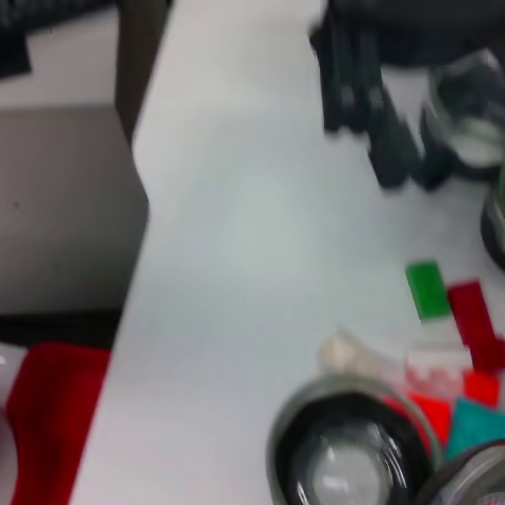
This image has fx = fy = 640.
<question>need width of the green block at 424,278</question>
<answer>approx. 1.8 cm</answer>
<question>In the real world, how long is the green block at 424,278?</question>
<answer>approx. 3.1 cm</answer>
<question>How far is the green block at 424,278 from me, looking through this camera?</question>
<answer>approx. 35.0 cm</answer>
